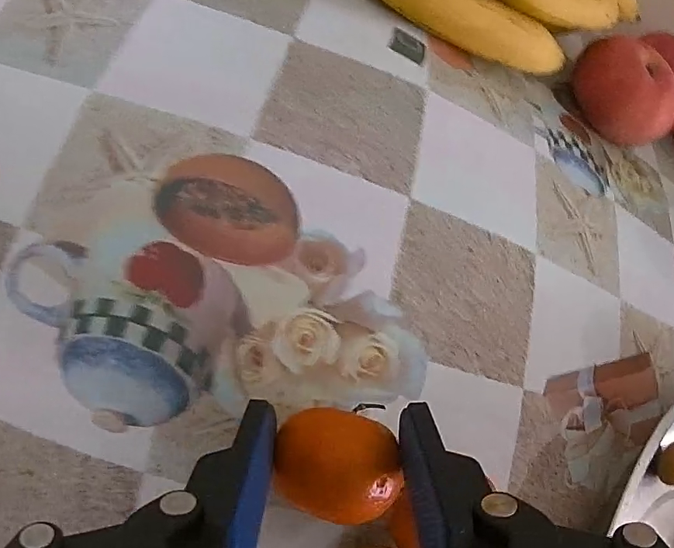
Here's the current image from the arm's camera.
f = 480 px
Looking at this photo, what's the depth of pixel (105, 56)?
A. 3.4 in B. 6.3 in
B.
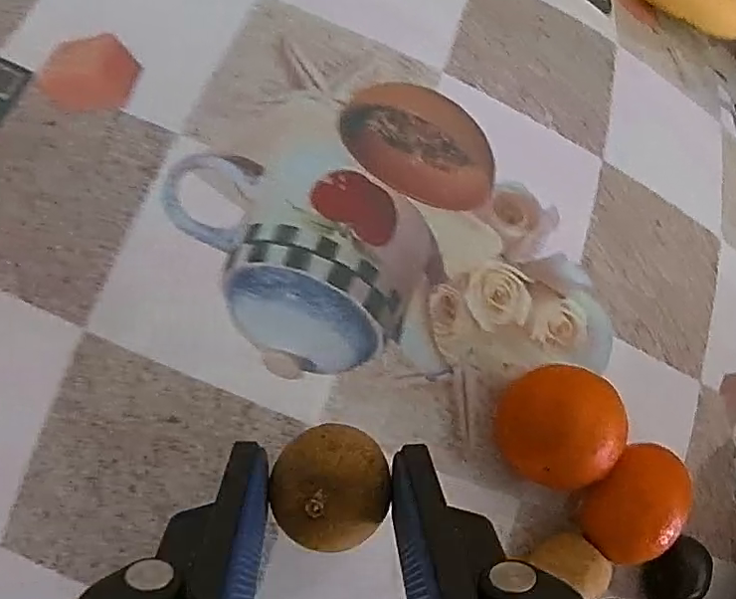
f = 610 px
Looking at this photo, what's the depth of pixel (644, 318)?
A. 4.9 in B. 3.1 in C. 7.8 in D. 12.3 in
C.
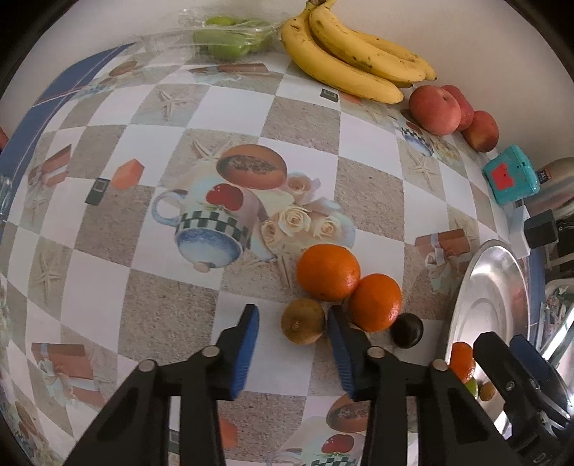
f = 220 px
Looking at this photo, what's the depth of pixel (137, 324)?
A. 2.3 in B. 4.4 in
B.
